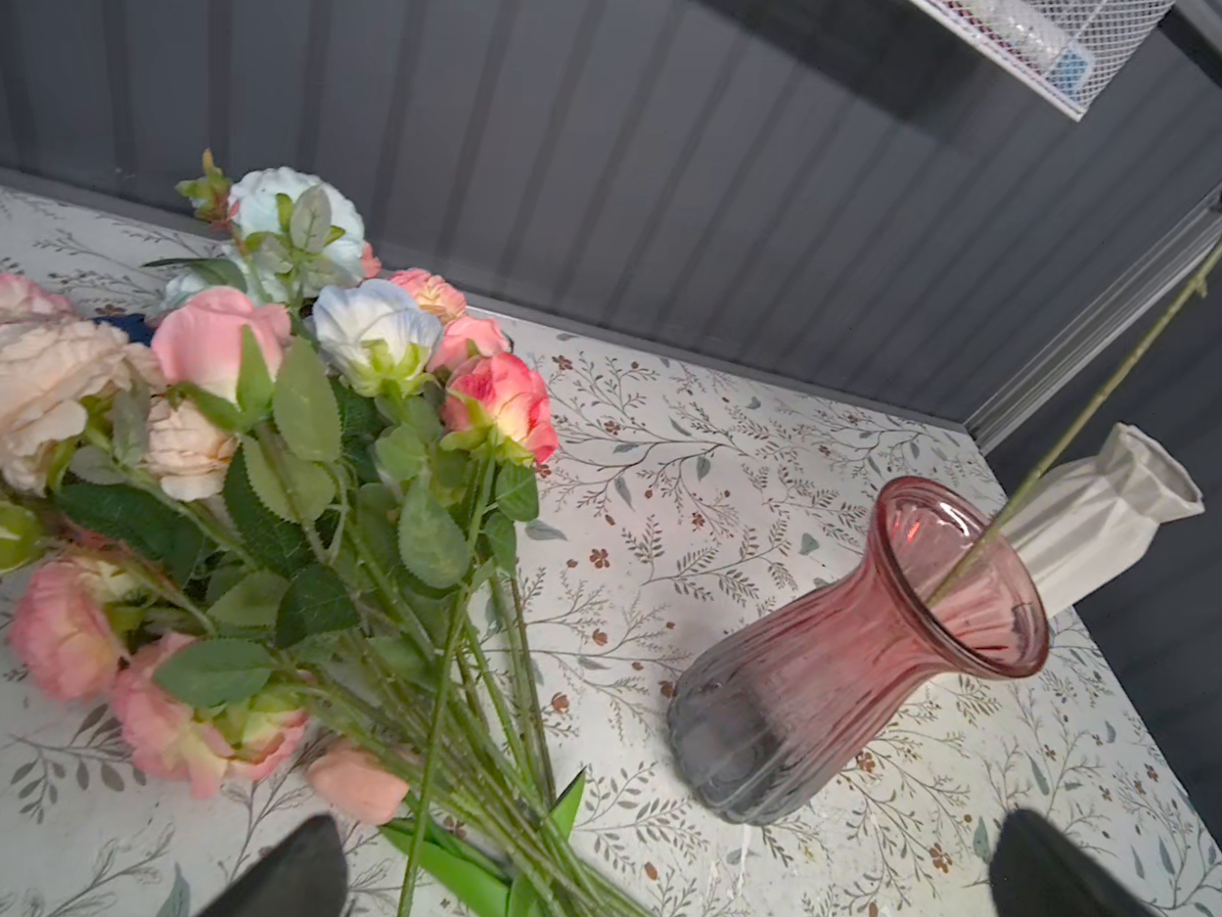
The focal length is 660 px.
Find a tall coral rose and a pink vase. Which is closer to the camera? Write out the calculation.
Tall coral rose: pixel (495, 413), depth: about 41.0 cm
Pink vase: pixel (795, 690), depth: about 34.1 cm
Depths: 34.1 < 41.0
Answer: pink vase
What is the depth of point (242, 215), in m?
0.394
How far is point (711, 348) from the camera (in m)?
0.752
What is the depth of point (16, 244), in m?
0.414
